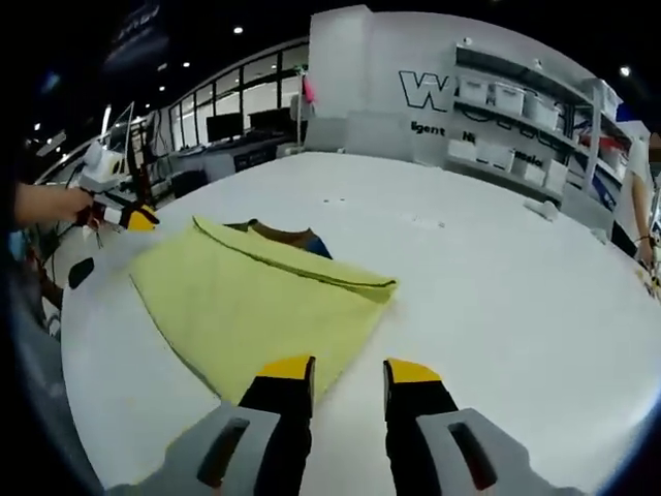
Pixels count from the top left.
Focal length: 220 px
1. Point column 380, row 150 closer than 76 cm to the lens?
no
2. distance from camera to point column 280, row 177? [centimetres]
61.2 cm
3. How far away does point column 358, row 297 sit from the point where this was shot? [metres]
0.204 m
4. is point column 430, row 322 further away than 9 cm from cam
yes
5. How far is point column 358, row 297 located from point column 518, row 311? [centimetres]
20.1 cm
